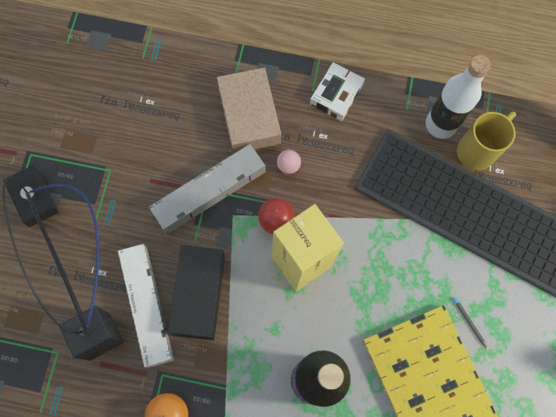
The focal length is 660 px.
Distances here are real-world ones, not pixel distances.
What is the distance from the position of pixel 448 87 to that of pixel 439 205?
0.684 ft

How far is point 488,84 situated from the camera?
2.106 m

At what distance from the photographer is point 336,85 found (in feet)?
3.954

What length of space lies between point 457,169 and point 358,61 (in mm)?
1023

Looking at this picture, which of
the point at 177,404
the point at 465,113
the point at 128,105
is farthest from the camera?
the point at 128,105

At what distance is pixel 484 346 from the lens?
111.1cm

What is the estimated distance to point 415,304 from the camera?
1127 mm

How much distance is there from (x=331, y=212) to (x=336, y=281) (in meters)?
0.123

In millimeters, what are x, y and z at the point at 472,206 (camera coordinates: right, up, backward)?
(343, 4, -1159)

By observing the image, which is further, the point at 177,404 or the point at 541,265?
the point at 541,265

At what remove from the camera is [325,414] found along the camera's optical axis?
3.530ft

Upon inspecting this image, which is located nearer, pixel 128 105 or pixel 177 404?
pixel 177 404

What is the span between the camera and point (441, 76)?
6.921 ft

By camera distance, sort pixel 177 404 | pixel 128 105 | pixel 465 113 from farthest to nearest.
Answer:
pixel 128 105
pixel 465 113
pixel 177 404

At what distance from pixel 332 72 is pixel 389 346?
502 mm

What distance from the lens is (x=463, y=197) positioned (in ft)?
3.815

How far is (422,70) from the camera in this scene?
2114 millimetres

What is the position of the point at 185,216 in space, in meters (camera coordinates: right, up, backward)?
(-0.159, -0.014, -1.125)

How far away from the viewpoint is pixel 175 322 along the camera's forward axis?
104.9 cm

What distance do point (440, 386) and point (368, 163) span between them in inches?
15.77

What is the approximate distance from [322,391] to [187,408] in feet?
0.940

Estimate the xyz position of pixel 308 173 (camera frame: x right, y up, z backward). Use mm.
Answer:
(55, 63, -1187)

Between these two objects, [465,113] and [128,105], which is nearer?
[465,113]
